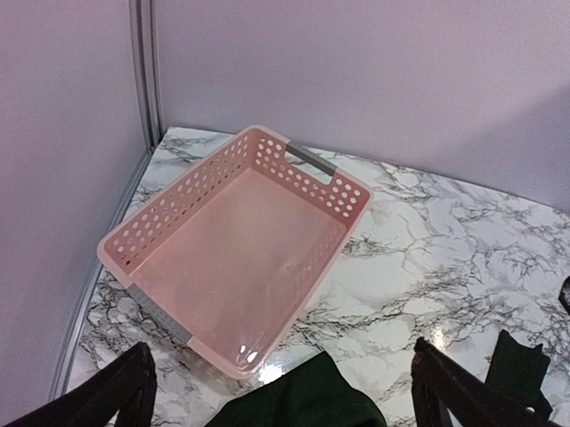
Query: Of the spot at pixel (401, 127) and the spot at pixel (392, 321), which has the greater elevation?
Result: spot at pixel (401, 127)
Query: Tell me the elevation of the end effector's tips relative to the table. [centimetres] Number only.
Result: 25.4
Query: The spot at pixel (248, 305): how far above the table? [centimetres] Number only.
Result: 0.0
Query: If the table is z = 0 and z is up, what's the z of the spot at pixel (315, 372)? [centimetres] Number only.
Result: 1.6
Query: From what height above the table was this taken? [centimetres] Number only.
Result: 35.8
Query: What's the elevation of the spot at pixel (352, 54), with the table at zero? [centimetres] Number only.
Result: 19.6
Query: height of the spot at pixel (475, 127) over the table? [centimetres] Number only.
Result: 13.4
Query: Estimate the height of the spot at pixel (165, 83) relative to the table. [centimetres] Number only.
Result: 9.0
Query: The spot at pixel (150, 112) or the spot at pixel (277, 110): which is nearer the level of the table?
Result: spot at pixel (150, 112)
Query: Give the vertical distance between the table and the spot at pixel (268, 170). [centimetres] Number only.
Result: 2.2
